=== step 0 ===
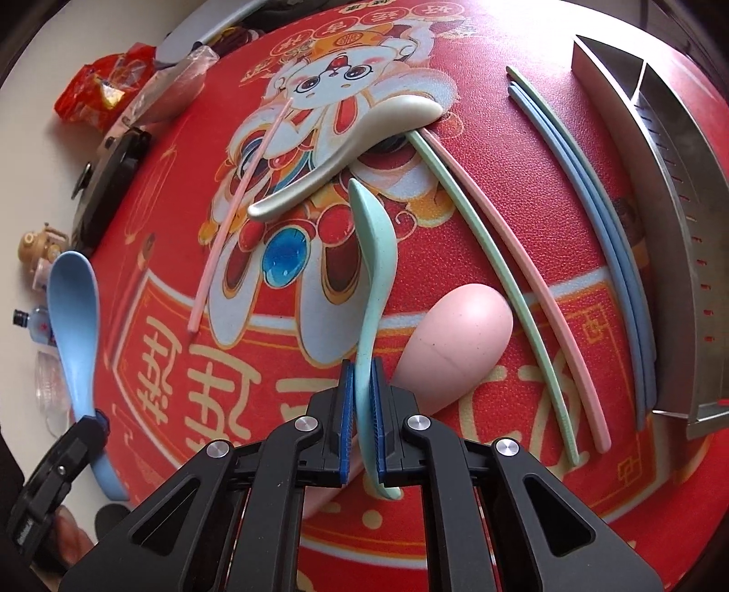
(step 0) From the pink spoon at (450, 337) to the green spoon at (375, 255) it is 4.3 cm.
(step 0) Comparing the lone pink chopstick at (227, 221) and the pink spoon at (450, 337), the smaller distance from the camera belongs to the pink spoon.
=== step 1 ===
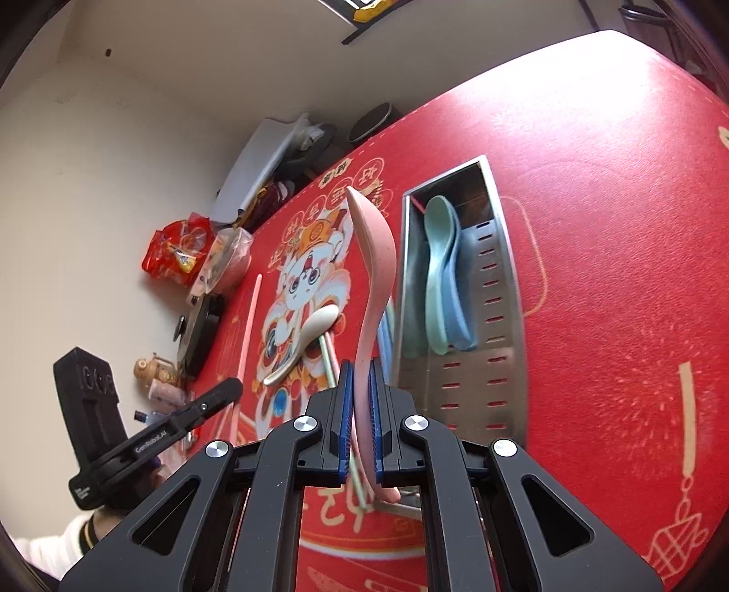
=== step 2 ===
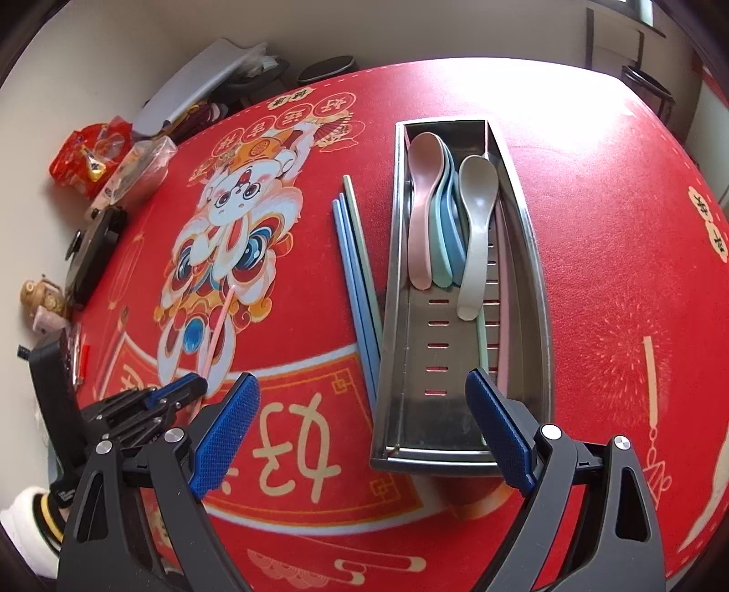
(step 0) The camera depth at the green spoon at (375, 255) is 10.8 cm.
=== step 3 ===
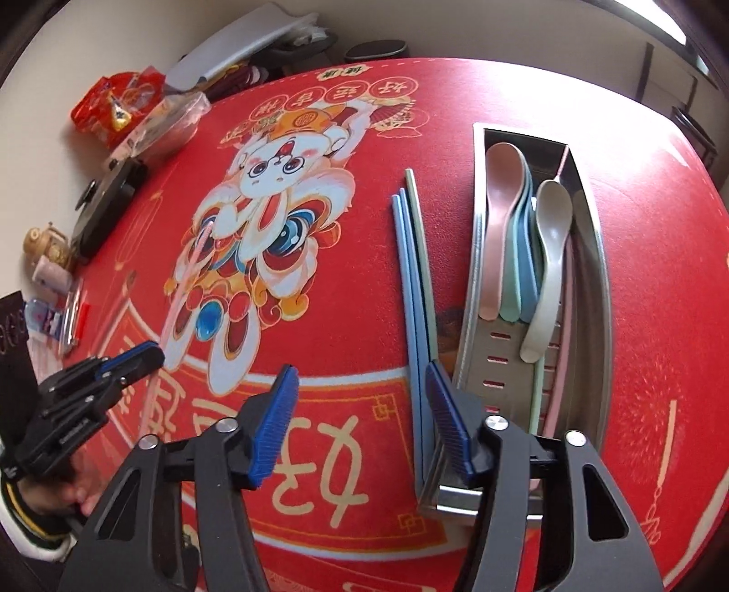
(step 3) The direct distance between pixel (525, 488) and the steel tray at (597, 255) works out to 16.0 cm.
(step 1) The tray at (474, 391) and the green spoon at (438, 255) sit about 11.8 cm from each other.
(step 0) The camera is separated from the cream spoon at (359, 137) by 15.3 cm.
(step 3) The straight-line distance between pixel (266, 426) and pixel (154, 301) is 28.7 cm.
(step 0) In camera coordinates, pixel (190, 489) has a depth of 5.1 cm.
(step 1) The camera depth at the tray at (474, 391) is 18.2 cm.
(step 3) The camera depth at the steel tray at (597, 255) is 13.1 cm.
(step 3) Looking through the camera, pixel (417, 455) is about 15.0 cm away.
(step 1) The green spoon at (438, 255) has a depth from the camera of 23.6 cm.
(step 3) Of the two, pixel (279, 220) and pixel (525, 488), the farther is pixel (279, 220).
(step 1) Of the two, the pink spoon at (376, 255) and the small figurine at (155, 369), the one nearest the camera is the pink spoon.
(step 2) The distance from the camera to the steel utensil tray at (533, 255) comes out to 14.6 cm.
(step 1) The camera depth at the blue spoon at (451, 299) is 20.6 cm.
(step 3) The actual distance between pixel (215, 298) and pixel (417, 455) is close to 21.5 cm.
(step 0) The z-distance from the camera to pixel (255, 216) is 16.0 cm.
